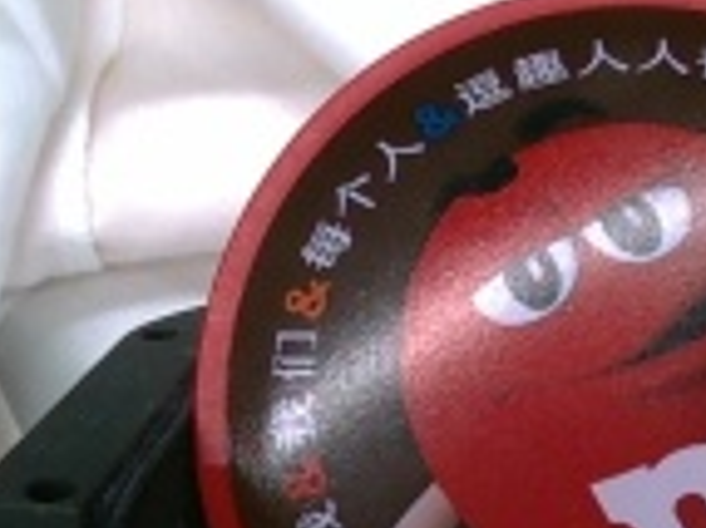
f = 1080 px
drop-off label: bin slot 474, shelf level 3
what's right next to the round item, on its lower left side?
A black part with small holes in it is next to the round item.
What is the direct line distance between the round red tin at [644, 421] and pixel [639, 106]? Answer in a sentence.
The vector from the round red tin at [644, 421] to pixel [639, 106] has a length of 2.6 centimeters.
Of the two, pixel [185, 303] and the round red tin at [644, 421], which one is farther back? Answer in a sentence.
In terms of distance to the camera, between pixel [185, 303] and the round red tin at [644, 421] the larger belongs to pixel [185, 303].
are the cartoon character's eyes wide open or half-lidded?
half-lidded
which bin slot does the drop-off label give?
slot 474
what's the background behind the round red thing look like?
It's a pale, whitish surface that looks like creased fabric.
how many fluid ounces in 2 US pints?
32 US fl oz
